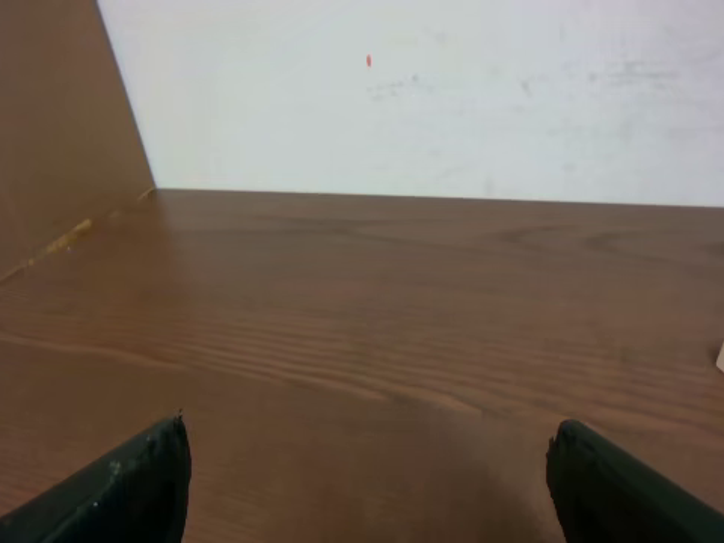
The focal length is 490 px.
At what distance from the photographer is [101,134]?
65.8 centimetres

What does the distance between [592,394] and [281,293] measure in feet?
0.908

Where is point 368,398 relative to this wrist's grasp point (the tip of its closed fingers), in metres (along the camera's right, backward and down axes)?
(0.004, -0.241, 0.053)

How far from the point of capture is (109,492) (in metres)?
0.068

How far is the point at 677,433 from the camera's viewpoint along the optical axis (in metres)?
0.287

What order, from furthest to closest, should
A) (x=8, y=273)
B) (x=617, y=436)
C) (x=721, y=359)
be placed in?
(x=8, y=273) > (x=721, y=359) > (x=617, y=436)

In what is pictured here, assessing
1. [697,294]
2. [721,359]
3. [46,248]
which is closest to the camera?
[721,359]

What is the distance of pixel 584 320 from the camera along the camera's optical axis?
1.264ft

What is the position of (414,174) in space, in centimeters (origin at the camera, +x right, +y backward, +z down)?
(6.6, -61.8, -12.3)

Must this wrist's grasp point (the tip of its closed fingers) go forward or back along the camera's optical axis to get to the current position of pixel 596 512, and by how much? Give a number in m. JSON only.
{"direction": "back", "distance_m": 0.019}

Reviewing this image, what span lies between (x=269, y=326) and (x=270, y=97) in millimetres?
342

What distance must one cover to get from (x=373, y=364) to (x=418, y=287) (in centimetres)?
10.9

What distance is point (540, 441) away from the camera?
0.293 meters

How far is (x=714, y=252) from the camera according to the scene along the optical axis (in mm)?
450

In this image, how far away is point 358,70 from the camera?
575 millimetres

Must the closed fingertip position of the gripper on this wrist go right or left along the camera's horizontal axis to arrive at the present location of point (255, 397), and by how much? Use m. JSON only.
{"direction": "left", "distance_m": 0.076}

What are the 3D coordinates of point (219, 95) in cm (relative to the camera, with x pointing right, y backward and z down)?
(-18.9, -65.0, -23.3)

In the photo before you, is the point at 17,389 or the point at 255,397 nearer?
the point at 255,397

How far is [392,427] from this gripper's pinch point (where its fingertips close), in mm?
228

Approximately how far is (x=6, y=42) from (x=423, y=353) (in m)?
0.564

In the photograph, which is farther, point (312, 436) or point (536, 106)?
point (536, 106)

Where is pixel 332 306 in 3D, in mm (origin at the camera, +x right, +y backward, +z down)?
(-26, -436, 32)

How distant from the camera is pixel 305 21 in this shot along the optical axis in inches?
22.31

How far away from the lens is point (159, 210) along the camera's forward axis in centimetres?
67.6

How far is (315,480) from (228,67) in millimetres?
532

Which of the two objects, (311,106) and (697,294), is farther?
(311,106)

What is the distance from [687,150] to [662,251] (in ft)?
0.436
